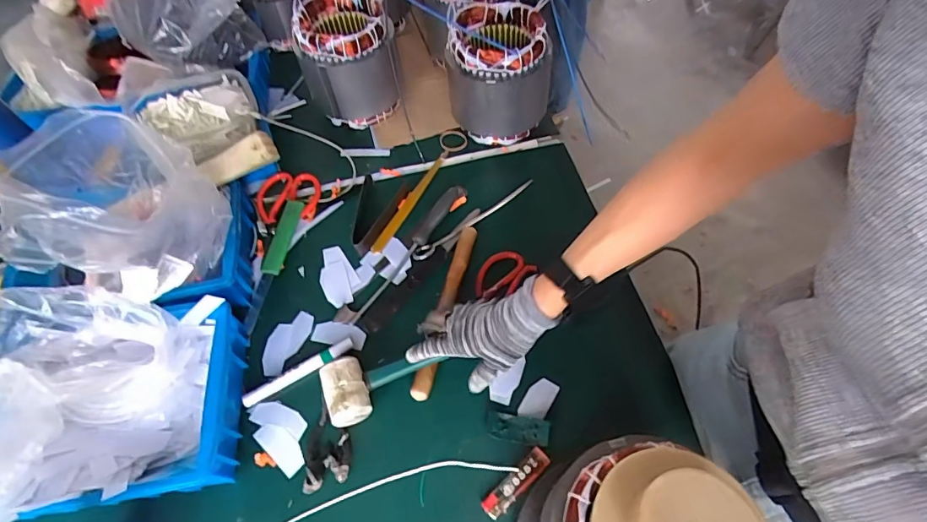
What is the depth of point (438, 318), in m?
0.608
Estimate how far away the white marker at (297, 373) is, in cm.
58.8
